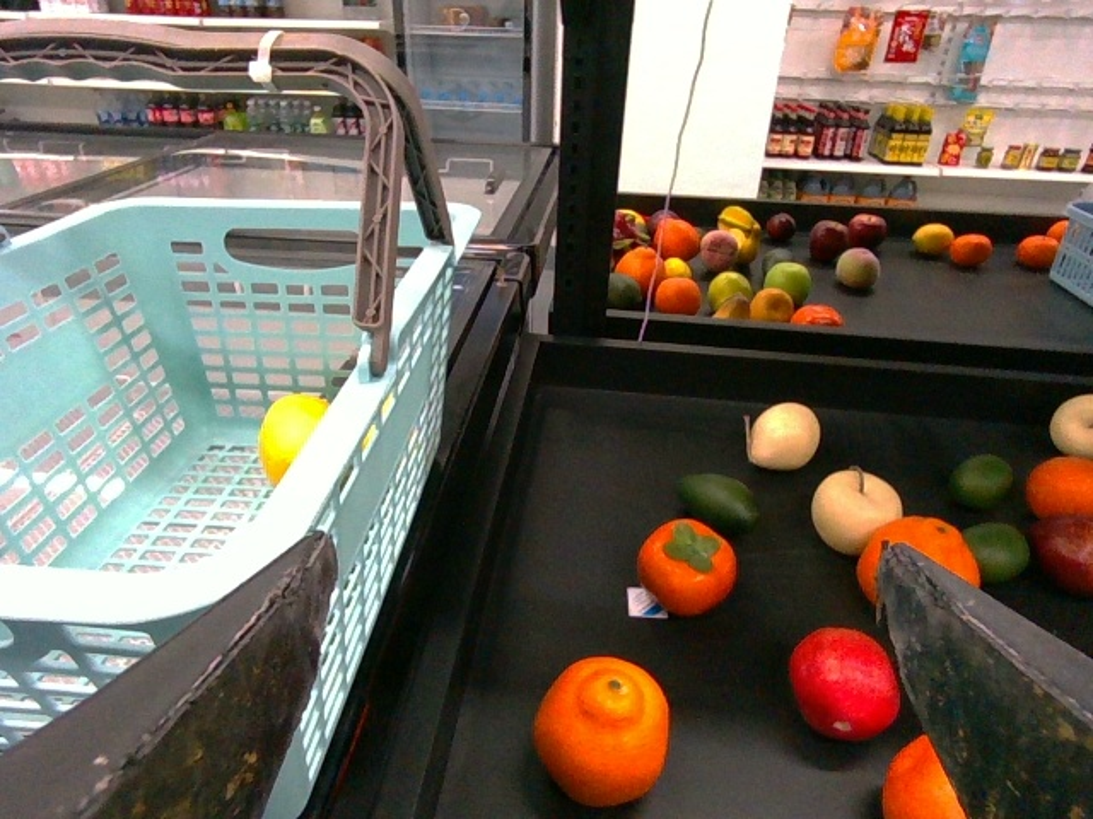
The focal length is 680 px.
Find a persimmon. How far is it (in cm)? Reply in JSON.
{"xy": [685, 565], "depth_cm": 58.9}
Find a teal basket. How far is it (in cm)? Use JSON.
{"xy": [188, 427], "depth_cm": 54.1}
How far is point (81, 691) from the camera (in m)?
0.218
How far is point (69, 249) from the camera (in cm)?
43.4
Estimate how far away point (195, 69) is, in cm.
27.1
